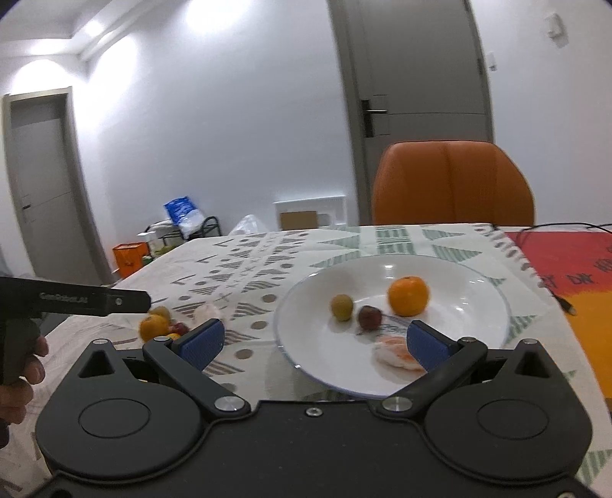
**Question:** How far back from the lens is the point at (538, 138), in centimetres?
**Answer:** About 88.4 centimetres

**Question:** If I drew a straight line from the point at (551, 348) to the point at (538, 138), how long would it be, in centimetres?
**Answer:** About 119.7 centimetres

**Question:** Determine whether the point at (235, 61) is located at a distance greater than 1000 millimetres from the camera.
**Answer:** Yes

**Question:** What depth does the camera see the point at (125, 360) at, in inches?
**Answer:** About 2.8 inches

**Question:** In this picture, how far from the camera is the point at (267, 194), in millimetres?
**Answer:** About 1856 millimetres

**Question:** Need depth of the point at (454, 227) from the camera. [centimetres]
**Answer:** About 48.3 centimetres

